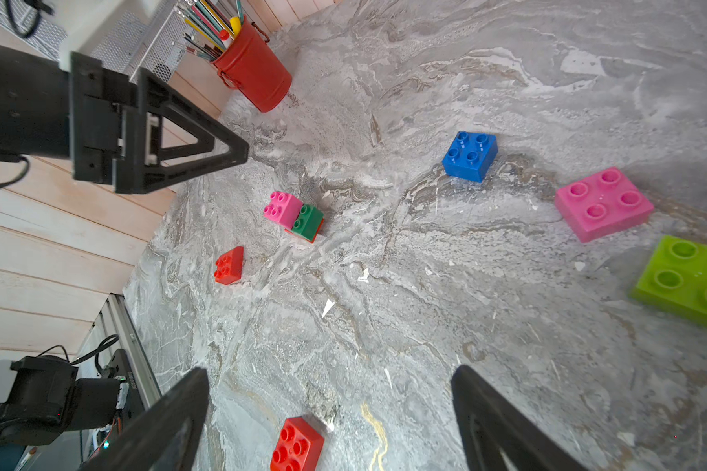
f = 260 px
Question: Suppose a toy car drives from the blue lego brick at (471, 152) straight to the photo's left side. Does it have to cross the middle of the photo?
Answer: yes

Question: If the gripper moves left in the camera's view, relative to the smaller-looking pink brick at (282, 210) is it heading away from it or toward it?
Answer: toward it

Question: If the image were flipped left-to-right, on which side of the smaller-looking pink brick at (282, 210) would the blue lego brick at (471, 152) be, right or left?
Answer: left

